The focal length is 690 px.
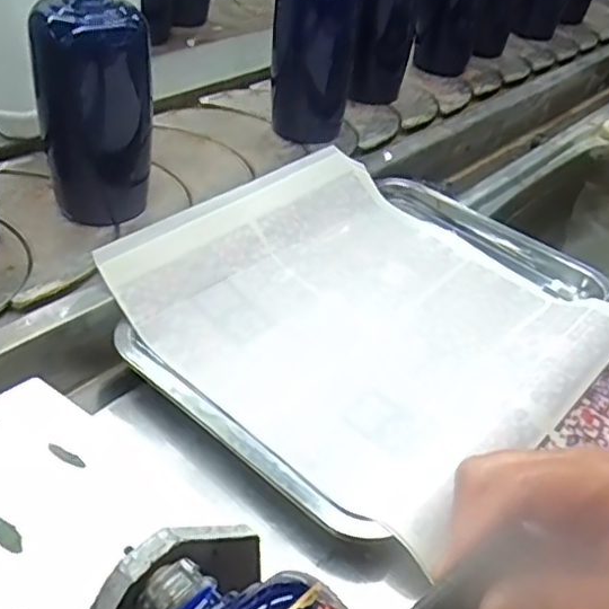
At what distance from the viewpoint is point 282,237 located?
595 mm

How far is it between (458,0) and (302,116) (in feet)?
1.024

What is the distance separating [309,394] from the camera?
18.90 inches

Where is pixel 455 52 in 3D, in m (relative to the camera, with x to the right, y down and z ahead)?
(0.199, -0.332, 0.897)

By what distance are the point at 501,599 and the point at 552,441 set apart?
24.8cm

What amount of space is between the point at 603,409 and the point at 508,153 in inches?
19.66

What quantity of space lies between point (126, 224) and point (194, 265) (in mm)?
86

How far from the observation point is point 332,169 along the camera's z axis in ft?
2.099

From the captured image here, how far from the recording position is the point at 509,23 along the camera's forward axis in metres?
1.040

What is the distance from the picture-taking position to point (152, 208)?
2.018 feet

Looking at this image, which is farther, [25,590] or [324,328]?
[324,328]

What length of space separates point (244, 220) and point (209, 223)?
0.112 feet

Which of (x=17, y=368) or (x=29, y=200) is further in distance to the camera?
(x=29, y=200)

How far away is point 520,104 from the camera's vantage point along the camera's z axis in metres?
0.870

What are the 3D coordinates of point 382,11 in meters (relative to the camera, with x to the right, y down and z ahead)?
(0.089, -0.333, 0.778)

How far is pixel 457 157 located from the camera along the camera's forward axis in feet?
2.661

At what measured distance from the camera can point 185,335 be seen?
1.667ft

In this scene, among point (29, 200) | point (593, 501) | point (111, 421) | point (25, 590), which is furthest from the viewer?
point (29, 200)

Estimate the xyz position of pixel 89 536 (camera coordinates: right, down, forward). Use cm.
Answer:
(-10.6, 11.4, 34.8)

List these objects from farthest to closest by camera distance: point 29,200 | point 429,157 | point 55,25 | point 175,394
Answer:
point 429,157
point 29,200
point 55,25
point 175,394

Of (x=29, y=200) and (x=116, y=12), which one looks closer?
(x=116, y=12)

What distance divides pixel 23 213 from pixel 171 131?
186 mm

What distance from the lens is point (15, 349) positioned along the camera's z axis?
18.42 inches
